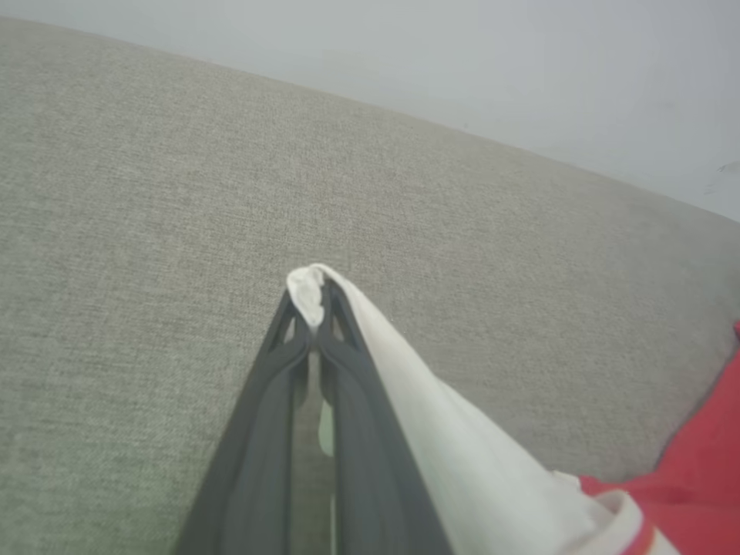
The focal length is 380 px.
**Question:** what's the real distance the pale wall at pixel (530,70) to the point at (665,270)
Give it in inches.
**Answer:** Around 13.5 inches, point to point.

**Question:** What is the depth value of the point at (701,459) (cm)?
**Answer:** Looks like 18.4 centimeters.

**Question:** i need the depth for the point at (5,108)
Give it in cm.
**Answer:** I'd say 17.4 centimeters.

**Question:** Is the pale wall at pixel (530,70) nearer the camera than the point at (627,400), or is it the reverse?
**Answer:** Looks like the point at (627,400).

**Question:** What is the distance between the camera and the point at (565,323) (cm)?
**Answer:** I'd say 21.5 centimeters.

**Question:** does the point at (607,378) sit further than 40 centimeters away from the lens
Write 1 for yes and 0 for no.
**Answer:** 0

